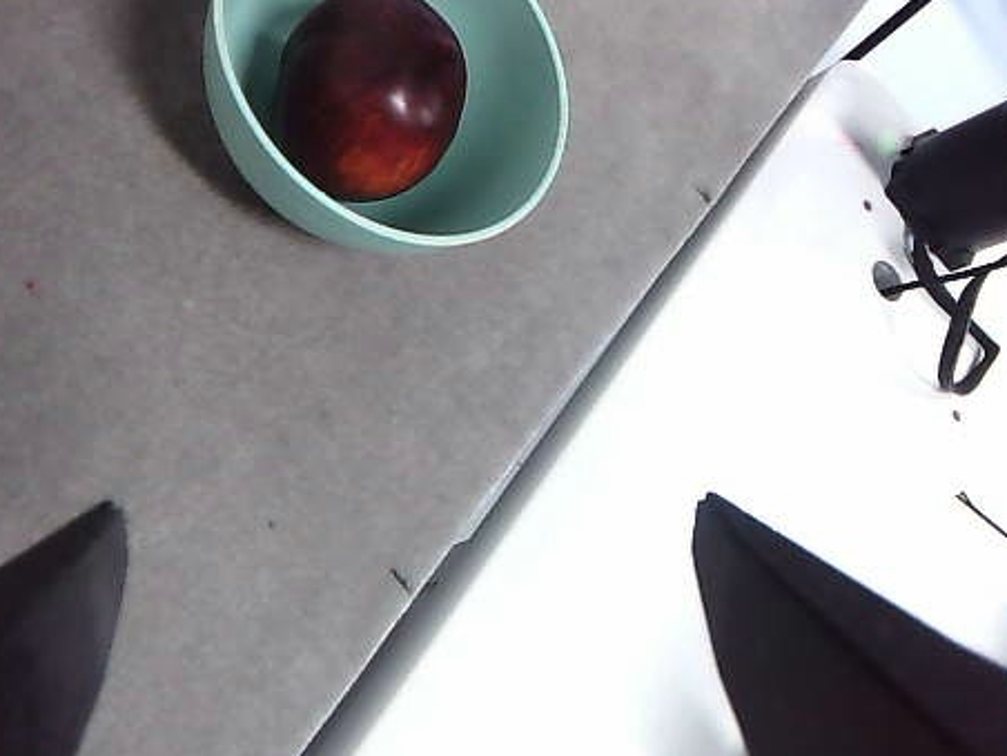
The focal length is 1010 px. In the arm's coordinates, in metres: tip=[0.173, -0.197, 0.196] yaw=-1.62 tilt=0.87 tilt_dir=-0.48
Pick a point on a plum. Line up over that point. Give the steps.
Plum: pixel (370, 90)
Spot straight below the gripper: (124, 634)
Error right in the image ≈ 0.043 m
Error up in the image ≈ 0.147 m
Image right, in the arm's axes = (cos(yaw), sin(yaw)) = (cos(-1.62), sin(-1.62)) = (-0.049, -0.999)
Image up, in the arm's axes = (-sin(yaw), cos(yaw)) = (0.999, -0.049)
Move = error right × image right + error up × image up = 0.043 × (-0.049, -0.999) + 0.147 × (0.999, -0.049) = (0.145, -0.050) m
Goal = tip + move = (0.173, -0.197) + (0.145, -0.050) = (0.318, -0.247) m
Distance to move = √(0.145² + (-0.050)²) = 0.153 m
Lined up before the move (within 0.02 m)? 0.153 ≥ 0.02, so no
